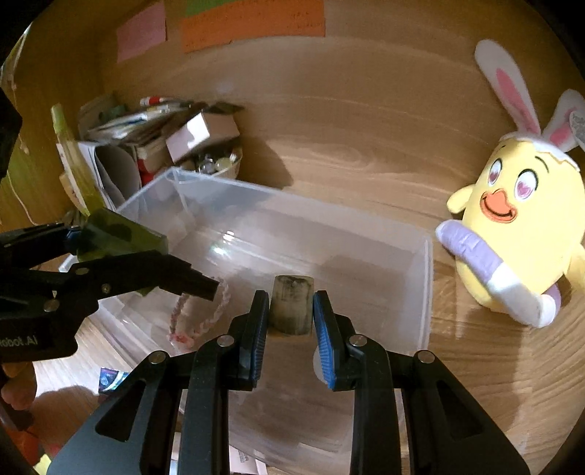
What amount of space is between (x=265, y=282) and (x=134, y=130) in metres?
0.232

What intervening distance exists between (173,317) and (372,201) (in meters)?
0.275

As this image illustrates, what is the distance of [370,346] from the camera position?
7.3 centimetres

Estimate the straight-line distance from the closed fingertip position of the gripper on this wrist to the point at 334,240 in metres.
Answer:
0.078

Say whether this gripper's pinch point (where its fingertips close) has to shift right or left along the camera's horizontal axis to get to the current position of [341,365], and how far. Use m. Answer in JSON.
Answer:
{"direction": "right", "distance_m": 0.017}

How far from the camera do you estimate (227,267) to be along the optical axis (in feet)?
0.722

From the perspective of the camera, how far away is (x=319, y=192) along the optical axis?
0.313 meters

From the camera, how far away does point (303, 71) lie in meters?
0.205

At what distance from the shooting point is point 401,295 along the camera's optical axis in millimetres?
165

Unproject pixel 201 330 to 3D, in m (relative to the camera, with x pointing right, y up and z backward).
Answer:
(-0.072, -0.073, -0.167)

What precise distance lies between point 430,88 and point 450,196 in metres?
0.140

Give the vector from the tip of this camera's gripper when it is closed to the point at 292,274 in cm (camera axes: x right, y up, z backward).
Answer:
(0.3, 0.7, -8.4)

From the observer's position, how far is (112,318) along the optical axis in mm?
171

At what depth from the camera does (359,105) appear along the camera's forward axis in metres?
0.215

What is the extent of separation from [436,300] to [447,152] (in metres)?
0.173

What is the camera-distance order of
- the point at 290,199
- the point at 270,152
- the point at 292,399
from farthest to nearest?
1. the point at 270,152
2. the point at 290,199
3. the point at 292,399

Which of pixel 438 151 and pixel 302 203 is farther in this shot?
pixel 438 151

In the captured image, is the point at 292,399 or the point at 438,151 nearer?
the point at 292,399

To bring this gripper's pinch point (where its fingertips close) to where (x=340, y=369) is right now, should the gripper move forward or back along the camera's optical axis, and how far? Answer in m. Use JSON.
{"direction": "back", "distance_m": 0.062}

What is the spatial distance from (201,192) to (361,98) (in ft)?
0.671

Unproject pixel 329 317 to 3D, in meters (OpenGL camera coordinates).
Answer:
(0.018, -0.033, -0.095)

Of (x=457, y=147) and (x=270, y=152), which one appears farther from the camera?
(x=270, y=152)

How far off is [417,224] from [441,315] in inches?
5.51

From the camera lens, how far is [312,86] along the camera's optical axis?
0.216m

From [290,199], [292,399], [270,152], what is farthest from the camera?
[270,152]

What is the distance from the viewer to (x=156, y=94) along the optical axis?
0.896 ft

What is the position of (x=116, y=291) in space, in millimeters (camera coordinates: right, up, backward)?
(-79, -22, -79)
